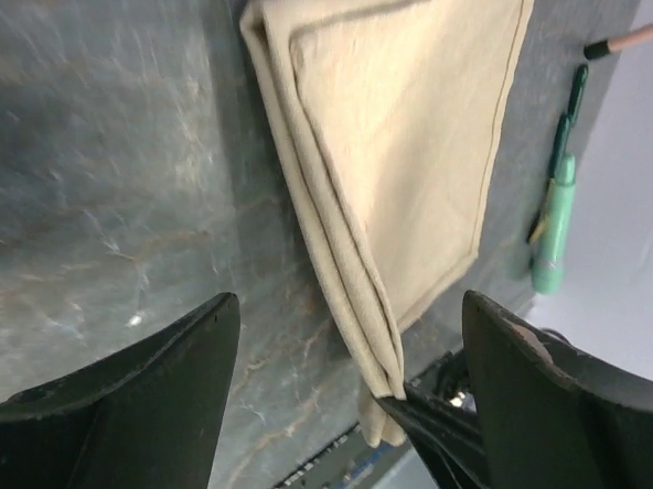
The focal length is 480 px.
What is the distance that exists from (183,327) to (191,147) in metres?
0.078

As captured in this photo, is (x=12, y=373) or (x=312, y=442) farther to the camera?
(x=312, y=442)

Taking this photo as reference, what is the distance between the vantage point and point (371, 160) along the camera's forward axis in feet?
0.798

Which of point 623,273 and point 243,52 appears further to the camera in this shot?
point 623,273

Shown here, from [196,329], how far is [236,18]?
10.9 cm

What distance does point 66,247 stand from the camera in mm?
148

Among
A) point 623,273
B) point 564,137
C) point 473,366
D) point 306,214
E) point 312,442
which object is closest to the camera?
point 473,366

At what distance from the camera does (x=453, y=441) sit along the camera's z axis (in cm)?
23.4

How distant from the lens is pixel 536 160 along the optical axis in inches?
20.33

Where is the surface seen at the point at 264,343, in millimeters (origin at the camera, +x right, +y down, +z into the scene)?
(-31, 50, 246)

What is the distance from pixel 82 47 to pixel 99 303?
0.265 ft

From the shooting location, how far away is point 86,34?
0.425ft

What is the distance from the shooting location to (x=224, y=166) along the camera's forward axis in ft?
0.600

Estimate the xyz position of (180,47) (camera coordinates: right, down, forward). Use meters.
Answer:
(-0.046, -0.062, 0.151)

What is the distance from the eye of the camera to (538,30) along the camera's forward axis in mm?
376

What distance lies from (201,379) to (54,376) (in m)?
0.079

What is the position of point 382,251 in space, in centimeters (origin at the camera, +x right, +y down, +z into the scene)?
(3.5, 0.5, 29.9)

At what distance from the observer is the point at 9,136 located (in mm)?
125

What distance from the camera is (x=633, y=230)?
71.5 cm

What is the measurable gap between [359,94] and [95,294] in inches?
5.12

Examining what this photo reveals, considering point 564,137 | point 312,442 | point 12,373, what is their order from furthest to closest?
point 564,137 → point 312,442 → point 12,373

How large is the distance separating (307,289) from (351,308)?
0.037 m
